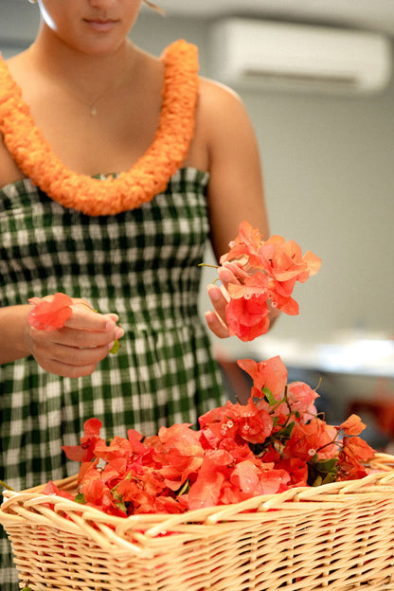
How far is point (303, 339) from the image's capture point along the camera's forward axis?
17.3 ft

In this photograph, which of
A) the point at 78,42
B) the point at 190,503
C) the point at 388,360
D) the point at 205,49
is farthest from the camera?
the point at 205,49

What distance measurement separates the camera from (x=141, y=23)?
456 centimetres

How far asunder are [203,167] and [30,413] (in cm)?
43

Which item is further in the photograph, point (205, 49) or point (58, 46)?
point (205, 49)

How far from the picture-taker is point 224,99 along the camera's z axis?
1.10m

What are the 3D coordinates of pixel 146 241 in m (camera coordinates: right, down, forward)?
(-0.07, -0.08, 1.02)

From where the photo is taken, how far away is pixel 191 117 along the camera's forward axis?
1.06m

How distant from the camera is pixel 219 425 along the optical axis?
681 mm

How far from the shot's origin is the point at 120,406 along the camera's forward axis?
39.9 inches

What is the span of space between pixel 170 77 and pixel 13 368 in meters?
0.49

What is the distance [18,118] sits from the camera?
99 cm

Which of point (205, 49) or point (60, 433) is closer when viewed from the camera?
point (60, 433)

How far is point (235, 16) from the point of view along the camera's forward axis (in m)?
4.66

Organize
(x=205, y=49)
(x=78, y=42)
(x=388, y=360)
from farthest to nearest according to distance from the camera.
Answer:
(x=205, y=49) → (x=388, y=360) → (x=78, y=42)

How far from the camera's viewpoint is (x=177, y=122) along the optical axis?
1.05 meters

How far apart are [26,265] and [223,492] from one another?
0.51 m

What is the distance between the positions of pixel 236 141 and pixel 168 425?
431mm

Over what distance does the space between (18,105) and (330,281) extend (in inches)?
179

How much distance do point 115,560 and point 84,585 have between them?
65mm

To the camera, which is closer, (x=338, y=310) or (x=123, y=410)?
(x=123, y=410)

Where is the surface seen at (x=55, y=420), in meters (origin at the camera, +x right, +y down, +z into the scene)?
(-0.19, 0.17, 0.99)

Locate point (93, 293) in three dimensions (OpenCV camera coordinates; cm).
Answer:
(-15, 0, 102)
